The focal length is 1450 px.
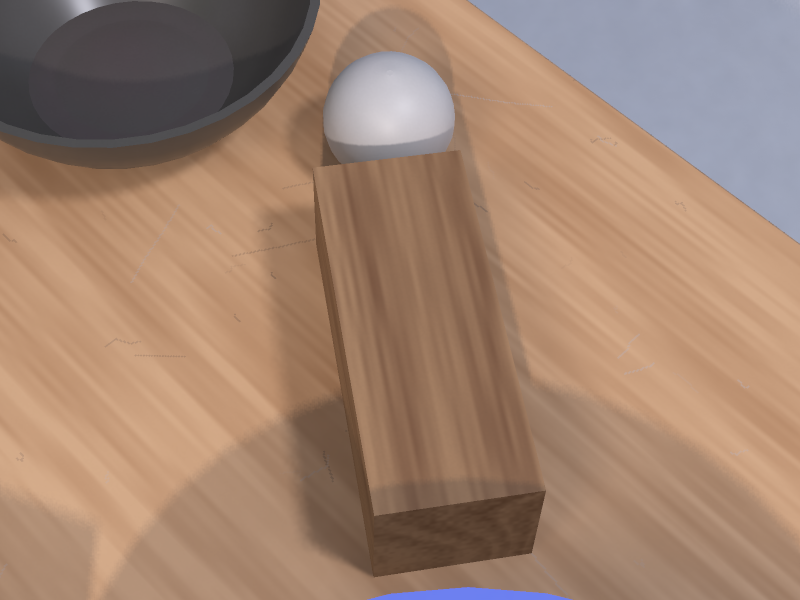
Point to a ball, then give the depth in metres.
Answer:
[387, 109], 0.419 metres

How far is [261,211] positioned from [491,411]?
11.7 cm

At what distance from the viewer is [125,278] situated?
0.43 metres

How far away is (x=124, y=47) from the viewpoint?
0.47 metres

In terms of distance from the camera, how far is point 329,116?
42.9 cm

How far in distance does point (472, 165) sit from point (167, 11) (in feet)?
0.38

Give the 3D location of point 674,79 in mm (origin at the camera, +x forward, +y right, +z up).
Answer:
(1489, 281, 226)

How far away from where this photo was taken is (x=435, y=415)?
0.36 meters

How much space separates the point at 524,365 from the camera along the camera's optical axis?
41.5 centimetres

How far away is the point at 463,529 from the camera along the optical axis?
362 millimetres

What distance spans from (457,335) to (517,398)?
24 millimetres

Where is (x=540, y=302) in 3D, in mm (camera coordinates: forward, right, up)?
(427, 41, -1)

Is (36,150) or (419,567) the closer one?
(419,567)

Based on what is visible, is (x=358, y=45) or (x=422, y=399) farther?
(x=358, y=45)

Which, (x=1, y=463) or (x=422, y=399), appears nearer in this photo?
(x=422, y=399)

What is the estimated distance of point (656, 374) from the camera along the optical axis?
1.357 ft

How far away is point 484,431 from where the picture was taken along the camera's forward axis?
1.183ft

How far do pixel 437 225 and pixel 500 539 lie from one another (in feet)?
0.28
